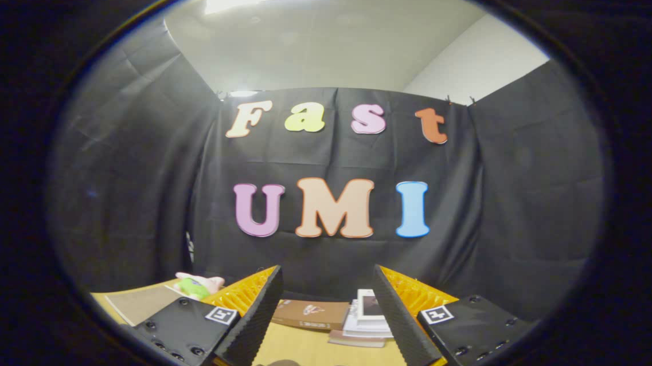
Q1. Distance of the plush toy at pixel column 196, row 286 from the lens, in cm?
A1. 48.4

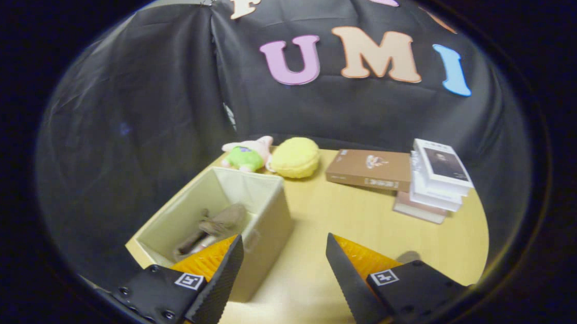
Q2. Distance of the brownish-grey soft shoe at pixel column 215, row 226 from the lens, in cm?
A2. 33.0

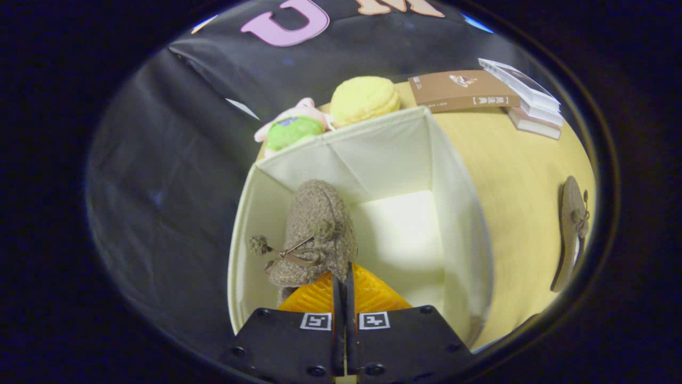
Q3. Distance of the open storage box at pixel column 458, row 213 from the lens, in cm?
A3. 11.9

